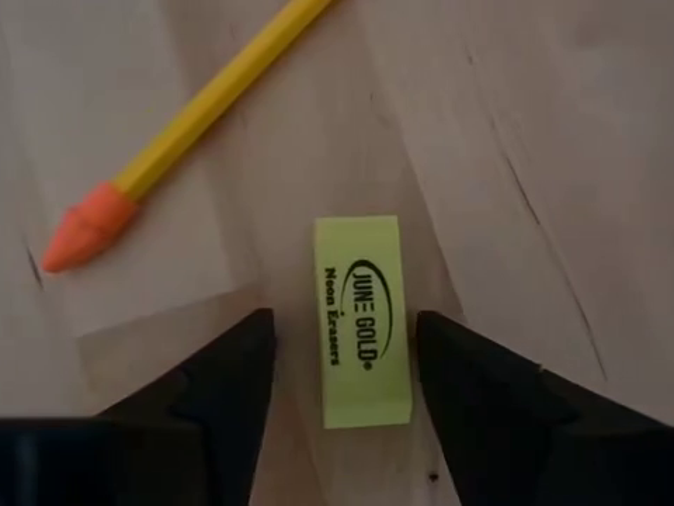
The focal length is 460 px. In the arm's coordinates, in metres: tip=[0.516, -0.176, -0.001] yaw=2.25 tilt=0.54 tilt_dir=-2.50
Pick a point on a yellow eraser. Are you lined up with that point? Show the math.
Yellow eraser: at (360, 322)
Going straight down, the gripper lands at: (352, 336)
Gap right in the picture ≈ 0.001 m
Gap up in the picture ≈ 0.003 m
Picture right, in the arm's axes = (cos(yaw), sin(yaw)) = (cos(2.25), sin(2.25)) = (-0.628, 0.778)
Picture up, in the arm's axes = (-sin(yaw), cos(yaw)) = (-0.778, -0.628)
Move = gap right × picture right + gap up × picture up = 0.001 × (-0.628, 0.778) + 0.003 × (-0.778, -0.628) = (-0.003, -0.001) m
New position = tip + move = (0.516, -0.176) + (-0.003, -0.001) = (0.513, -0.177) m
Length of the move = √((-0.003)² + (-0.001)²) = 0.003 m
Lined up (within 0.02 m)? 0.003 < 0.02, so yes
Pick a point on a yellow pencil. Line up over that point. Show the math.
Yellow pencil: at (209, 114)
Going straight down, the gripper lands at: (352, 336)
Gap right in the picture ≈ -0.033 m
Gap up in the picture ≈ 0.051 m
Picture right, in the arm's axes = (cos(yaw), sin(yaw)) = (cos(2.25), sin(2.25)) = (-0.628, 0.778)
Picture up, in the arm's axes = (-sin(yaw), cos(yaw)) = (-0.778, -0.628)
Move = gap right × picture right + gap up × picture up = -0.033 × (-0.628, 0.778) + 0.051 × (-0.778, -0.628) = (-0.019, -0.058) m
New position = tip + move = (0.516, -0.176) + (-0.019, -0.058) = (0.497, -0.234) m
Length of the move = √((-0.019)² + (-0.058)²) = 0.061 m
Already lined up (within 0.02 m)? 0.061 ≥ 0.02, so no
